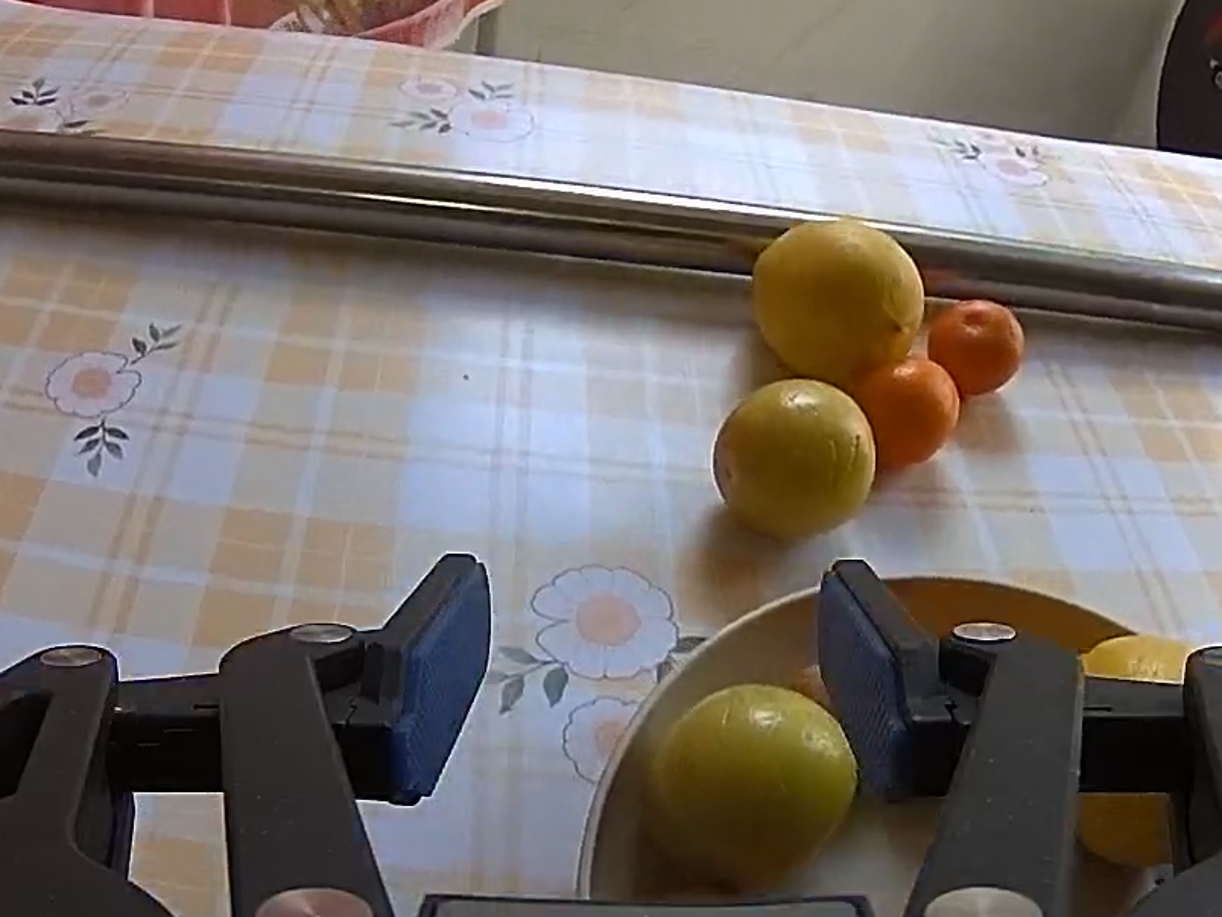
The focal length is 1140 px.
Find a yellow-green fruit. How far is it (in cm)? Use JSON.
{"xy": [795, 456], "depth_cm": 31.6}
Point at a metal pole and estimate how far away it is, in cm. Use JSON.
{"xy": [364, 196], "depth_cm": 40.6}
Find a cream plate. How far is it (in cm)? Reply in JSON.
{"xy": [623, 815], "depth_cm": 23.0}
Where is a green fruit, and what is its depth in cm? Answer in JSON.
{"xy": [751, 782], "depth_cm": 22.0}
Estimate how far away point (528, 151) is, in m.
0.493
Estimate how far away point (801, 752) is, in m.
0.225
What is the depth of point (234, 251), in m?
0.398
